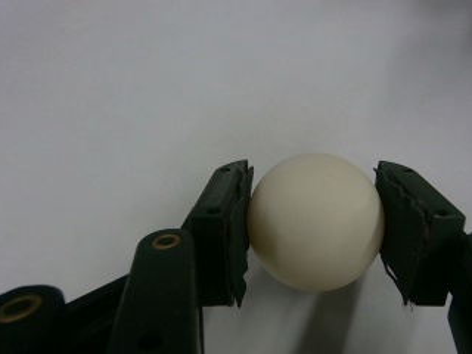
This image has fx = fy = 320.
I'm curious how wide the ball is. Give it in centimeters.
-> 3.3 centimeters
